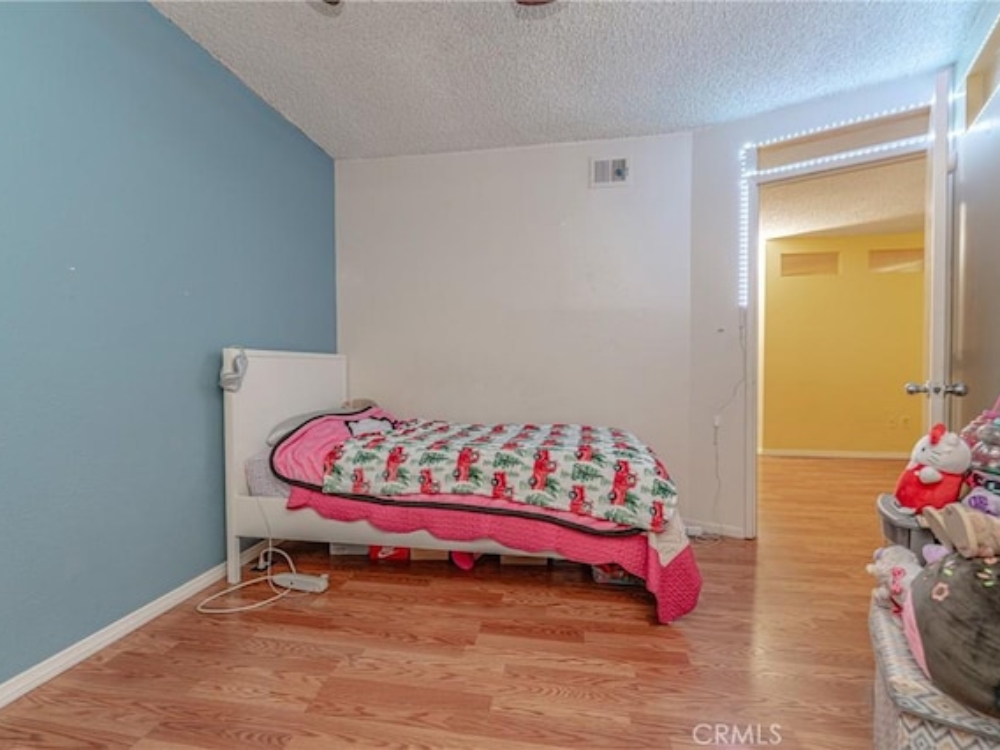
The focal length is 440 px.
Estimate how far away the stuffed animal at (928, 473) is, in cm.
120.0
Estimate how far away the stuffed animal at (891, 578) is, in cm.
109.7
